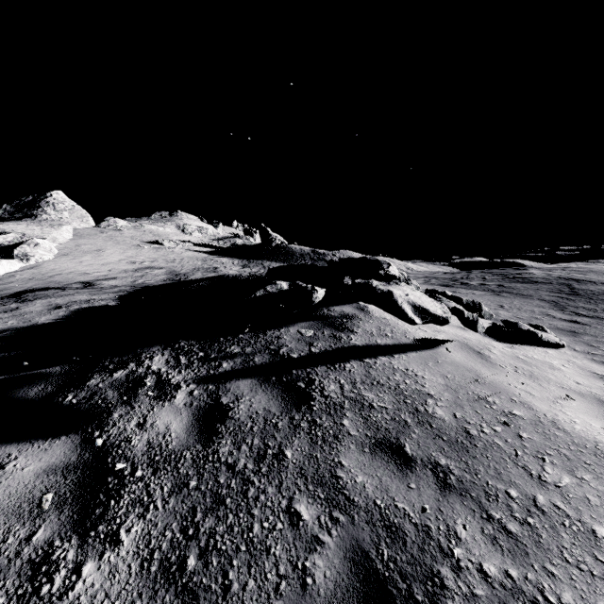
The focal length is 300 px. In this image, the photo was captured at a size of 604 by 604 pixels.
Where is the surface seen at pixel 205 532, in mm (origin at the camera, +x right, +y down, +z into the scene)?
(-744, 1776, 2324)

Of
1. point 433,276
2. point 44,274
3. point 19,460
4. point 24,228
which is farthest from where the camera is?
point 24,228

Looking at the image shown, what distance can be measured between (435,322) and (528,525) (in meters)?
2.15

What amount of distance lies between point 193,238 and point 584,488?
54181mm

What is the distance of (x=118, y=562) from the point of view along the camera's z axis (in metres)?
2.12

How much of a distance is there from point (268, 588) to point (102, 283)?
20.0 m

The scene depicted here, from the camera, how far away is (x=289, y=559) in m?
2.14

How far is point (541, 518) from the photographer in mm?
2348

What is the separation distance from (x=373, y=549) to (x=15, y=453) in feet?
10.6

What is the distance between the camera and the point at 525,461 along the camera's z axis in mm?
2830

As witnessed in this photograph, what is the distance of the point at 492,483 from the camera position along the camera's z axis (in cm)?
263

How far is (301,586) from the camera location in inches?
78.6

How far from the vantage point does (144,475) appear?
9.04ft

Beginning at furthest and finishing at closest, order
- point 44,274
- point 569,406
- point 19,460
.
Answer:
1. point 44,274
2. point 569,406
3. point 19,460

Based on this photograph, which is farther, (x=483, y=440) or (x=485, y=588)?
(x=483, y=440)

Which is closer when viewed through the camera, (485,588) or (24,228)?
(485,588)

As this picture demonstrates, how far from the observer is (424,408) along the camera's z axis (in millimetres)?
3527

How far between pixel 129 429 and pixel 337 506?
2.26 m

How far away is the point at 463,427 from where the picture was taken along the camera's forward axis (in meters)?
3.24

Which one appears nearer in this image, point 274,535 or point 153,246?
point 274,535

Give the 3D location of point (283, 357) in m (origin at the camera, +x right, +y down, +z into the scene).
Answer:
(-0.28, 0.85, 4.66)

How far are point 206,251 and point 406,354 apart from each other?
132ft

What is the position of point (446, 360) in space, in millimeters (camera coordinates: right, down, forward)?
(2179, 873, 4543)
